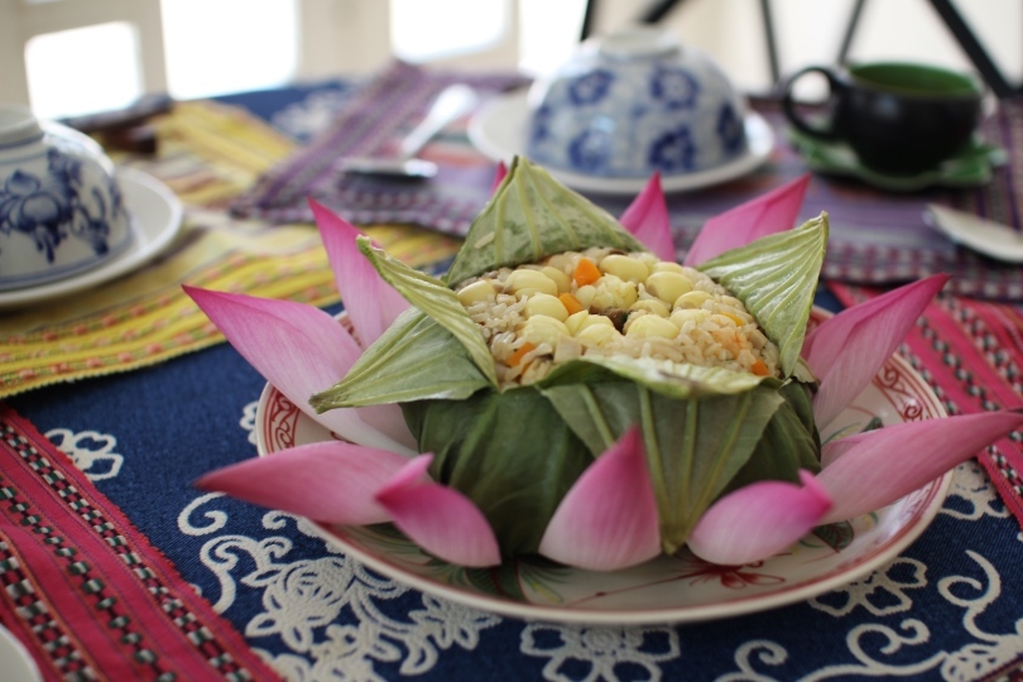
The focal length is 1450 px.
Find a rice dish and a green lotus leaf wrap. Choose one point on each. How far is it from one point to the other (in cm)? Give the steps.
Rice dish: at (611, 316), depth ≈ 52.2 cm
Green lotus leaf wrap: at (591, 390), depth ≈ 48.6 cm
Difference across the image ≈ 2.7 cm
Depth difference = 52.2 − 48.6 = 3.6 cm
Straight-line distance = √(difference across the image² + depth difference²) = √(2.7² + 3.6²) = 4.5 cm
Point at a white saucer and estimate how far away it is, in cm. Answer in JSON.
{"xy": [512, 142], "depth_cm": 84.1}
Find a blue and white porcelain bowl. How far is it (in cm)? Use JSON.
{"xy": [635, 109], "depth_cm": 78.7}
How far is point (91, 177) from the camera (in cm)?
67.6
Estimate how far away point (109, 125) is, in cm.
85.4
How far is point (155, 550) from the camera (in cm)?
53.0
